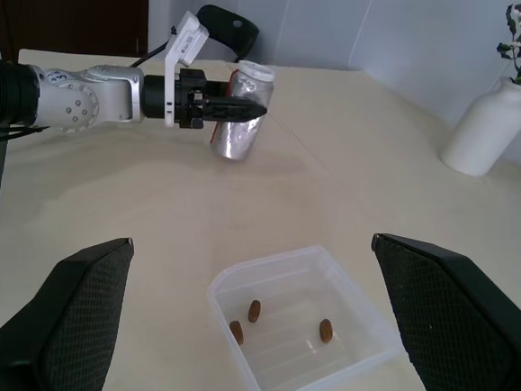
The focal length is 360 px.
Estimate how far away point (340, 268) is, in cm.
33.9
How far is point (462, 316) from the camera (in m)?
0.07
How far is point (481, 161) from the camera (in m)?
0.56
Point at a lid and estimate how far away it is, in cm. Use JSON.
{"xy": [254, 69], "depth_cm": 38.7}
